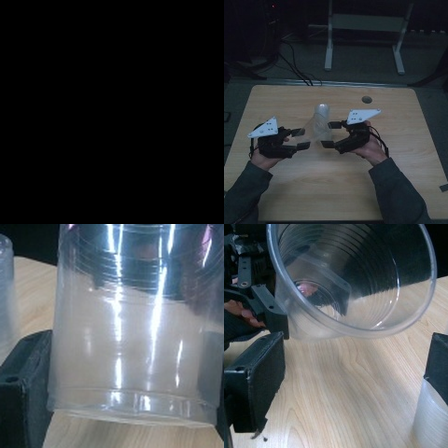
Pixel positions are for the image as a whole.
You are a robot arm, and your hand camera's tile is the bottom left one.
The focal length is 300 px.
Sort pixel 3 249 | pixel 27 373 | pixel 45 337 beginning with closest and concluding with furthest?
pixel 27 373 → pixel 45 337 → pixel 3 249

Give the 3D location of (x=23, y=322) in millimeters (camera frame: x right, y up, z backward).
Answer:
(-134, 21, -448)

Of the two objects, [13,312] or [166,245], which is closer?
[166,245]

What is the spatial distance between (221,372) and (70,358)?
1.79 inches

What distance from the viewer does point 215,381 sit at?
87 mm

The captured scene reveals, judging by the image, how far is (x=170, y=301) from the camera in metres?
0.083

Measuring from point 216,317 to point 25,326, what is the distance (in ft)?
1.265

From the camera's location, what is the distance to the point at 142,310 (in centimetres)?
8.3

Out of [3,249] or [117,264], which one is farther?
[3,249]

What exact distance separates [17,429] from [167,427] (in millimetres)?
263

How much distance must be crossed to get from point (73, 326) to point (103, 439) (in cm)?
22.5

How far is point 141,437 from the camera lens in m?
0.296

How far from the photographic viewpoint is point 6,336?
0.583ft

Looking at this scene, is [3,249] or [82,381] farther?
[3,249]

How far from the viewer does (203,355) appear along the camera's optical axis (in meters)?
0.085

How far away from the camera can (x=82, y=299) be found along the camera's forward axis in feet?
0.279

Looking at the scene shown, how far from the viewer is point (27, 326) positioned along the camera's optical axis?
439mm

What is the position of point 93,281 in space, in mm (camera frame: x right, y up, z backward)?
(-5, 15, -84)

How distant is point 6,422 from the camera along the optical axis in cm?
7.2

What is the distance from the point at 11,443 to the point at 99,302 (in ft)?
0.142

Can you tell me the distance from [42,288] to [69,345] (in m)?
0.496

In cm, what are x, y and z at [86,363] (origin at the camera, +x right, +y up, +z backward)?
(-0.7, -0.8, -8.4)

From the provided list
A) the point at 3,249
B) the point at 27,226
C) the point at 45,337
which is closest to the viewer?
the point at 45,337
